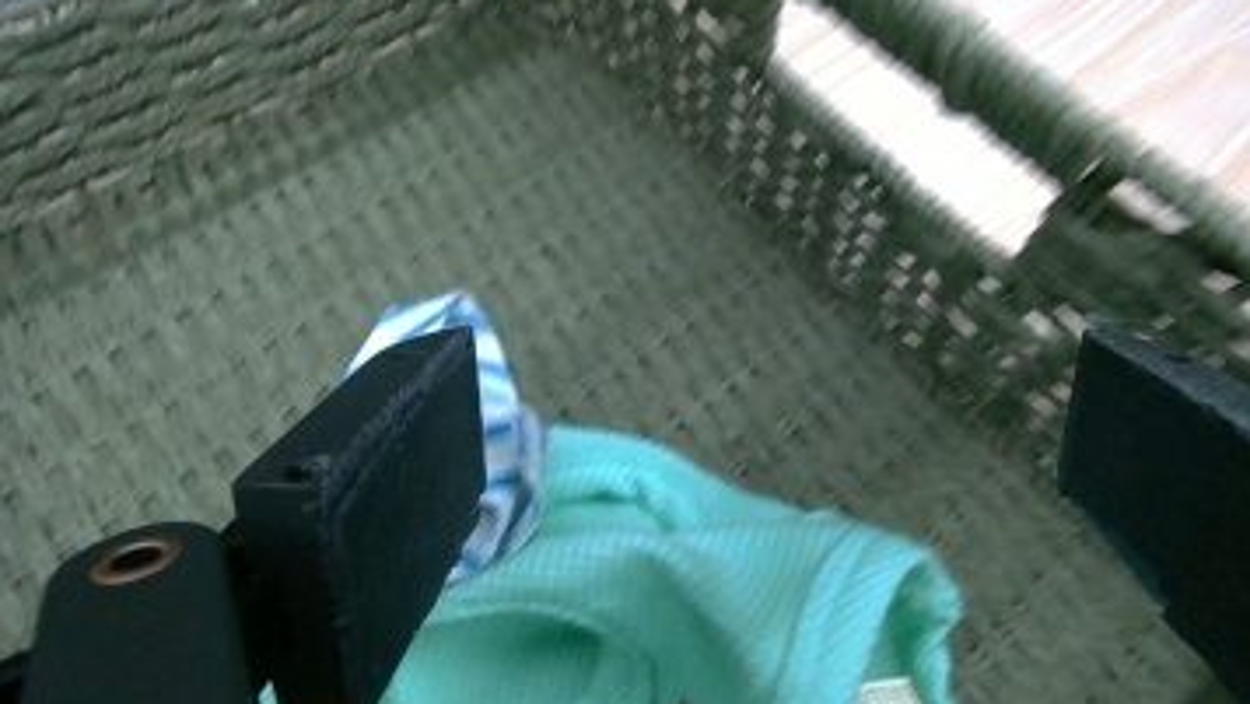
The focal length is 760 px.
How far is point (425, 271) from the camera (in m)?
0.248
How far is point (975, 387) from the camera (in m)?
0.212
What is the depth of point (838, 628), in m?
0.146
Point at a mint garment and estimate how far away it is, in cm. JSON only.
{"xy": [719, 600], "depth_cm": 15.0}
